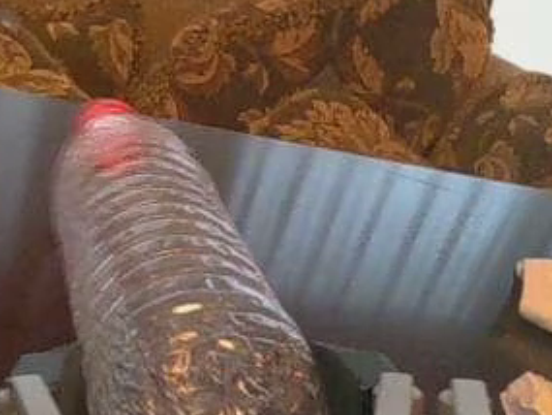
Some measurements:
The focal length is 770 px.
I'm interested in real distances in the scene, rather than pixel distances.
1. I want to know how far pixel (510, 26) is from pixel (520, 92). Round it. Reply in plain English.
A straight line from pixel (510, 26) to pixel (520, 92) would be 1.1 metres long.
2. I want to know how far pixel (413, 55) is from pixel (318, 90). Round it. Reply in plain English.
A straight line from pixel (413, 55) to pixel (318, 90) would be 0.2 metres long.
3. I want to know how far pixel (436, 158) is from pixel (430, 18). Round it. Reply in plain English.
A straight line from pixel (436, 158) to pixel (430, 18) would be 0.3 metres long.
4. In this picture, how far from the camera is pixel (510, 26)? Round it. Reply in plain English.
Pixel (510, 26) has a depth from the camera of 2.6 metres.
5. From the camera's point of view, is pixel (430, 18) more than 2.1 metres away? True or false?
false
6. distance camera pixel (450, 150)
Round it. Reply in plain English.
The camera sees pixel (450, 150) at a depth of 1.6 metres.
